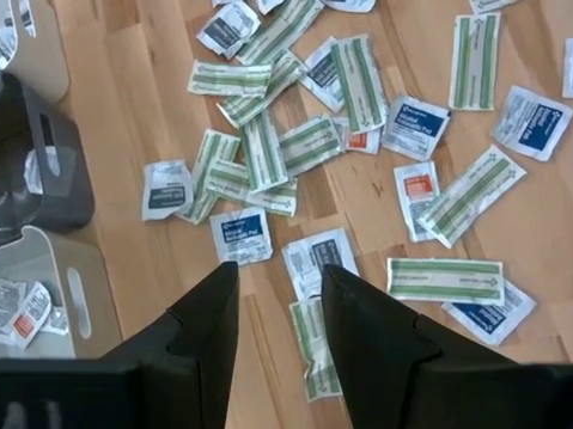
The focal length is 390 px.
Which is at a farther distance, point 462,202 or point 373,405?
point 462,202

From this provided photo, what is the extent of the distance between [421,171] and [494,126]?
0.069m

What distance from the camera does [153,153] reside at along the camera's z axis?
1.197 feet

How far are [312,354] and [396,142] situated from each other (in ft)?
0.630

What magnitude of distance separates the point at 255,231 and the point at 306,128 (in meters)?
0.102

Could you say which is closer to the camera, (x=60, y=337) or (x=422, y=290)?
(x=422, y=290)

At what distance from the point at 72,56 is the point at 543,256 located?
1.562ft

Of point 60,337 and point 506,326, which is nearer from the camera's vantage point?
point 506,326

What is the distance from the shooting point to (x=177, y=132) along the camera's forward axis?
365 mm

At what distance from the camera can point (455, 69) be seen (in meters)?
0.344

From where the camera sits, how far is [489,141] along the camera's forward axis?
0.332m

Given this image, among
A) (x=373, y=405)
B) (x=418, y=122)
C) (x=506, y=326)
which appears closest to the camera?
(x=373, y=405)

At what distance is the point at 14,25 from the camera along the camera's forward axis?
1.012 feet

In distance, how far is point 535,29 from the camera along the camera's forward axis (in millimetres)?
341

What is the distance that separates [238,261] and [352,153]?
137mm

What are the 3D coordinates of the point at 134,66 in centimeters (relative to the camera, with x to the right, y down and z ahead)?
(-15.4, -15.1, 38.1)

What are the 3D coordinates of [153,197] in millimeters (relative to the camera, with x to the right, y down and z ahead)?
(-125, -16, 354)

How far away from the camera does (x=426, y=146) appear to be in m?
0.337

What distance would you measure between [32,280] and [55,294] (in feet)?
0.095

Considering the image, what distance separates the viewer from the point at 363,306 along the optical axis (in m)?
0.080

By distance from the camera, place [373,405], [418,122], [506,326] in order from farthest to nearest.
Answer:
[418,122]
[506,326]
[373,405]

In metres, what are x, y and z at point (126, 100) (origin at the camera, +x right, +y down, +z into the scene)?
(-0.161, -0.114, 0.376)

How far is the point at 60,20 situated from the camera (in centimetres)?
39.8
